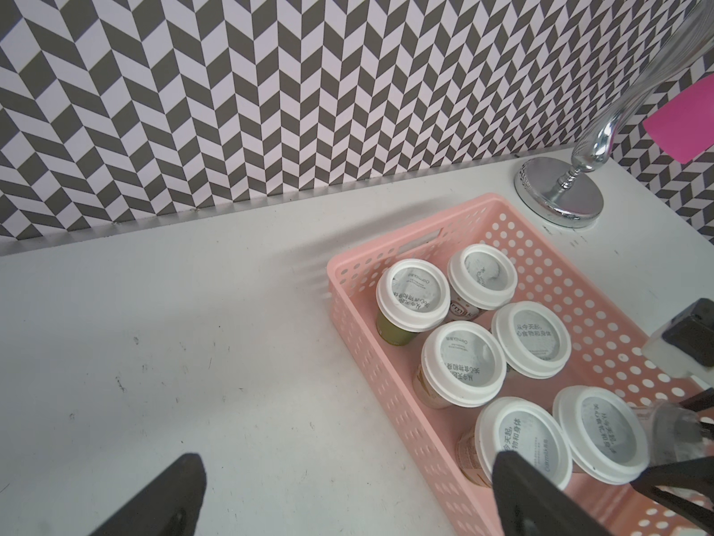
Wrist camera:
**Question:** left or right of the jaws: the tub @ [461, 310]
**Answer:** right

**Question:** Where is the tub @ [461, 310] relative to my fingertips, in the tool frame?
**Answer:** right by 14.2 centimetres, down by 8.2 centimetres and forward by 22.0 centimetres

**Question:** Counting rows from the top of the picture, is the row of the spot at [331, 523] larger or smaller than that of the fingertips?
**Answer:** larger

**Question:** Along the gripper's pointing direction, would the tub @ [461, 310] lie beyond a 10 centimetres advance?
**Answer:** yes

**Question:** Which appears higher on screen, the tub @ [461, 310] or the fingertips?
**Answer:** the tub @ [461, 310]

